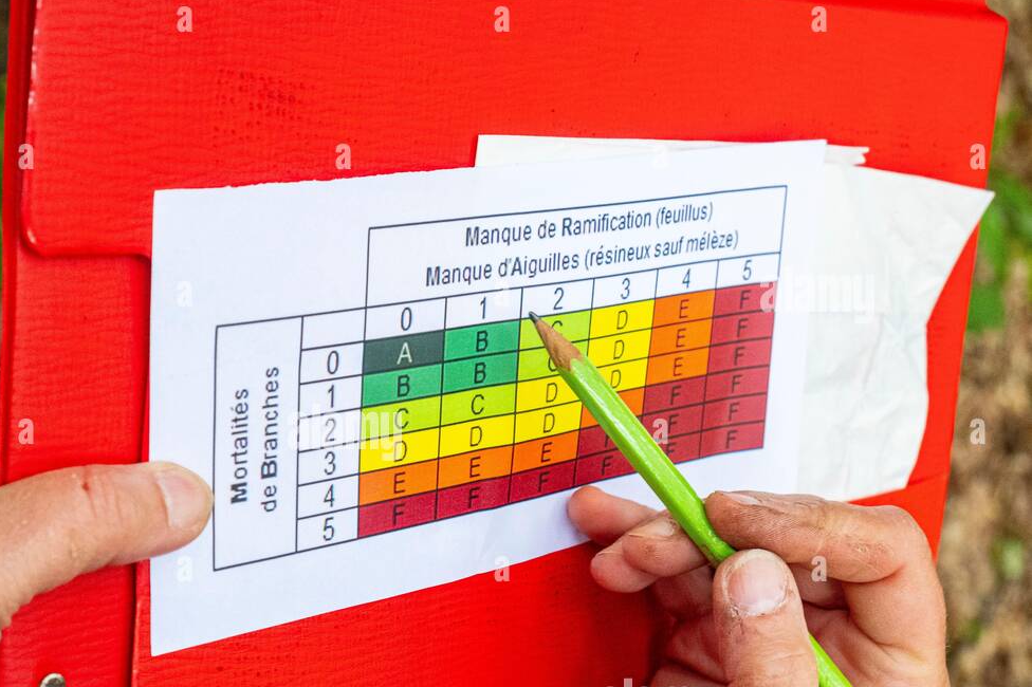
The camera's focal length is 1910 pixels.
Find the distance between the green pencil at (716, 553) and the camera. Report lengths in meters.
0.47 m.

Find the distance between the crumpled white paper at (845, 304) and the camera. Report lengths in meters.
0.53 m.

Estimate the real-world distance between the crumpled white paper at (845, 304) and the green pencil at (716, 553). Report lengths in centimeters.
10 cm.

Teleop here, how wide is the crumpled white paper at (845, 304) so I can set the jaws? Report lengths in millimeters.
90 mm.

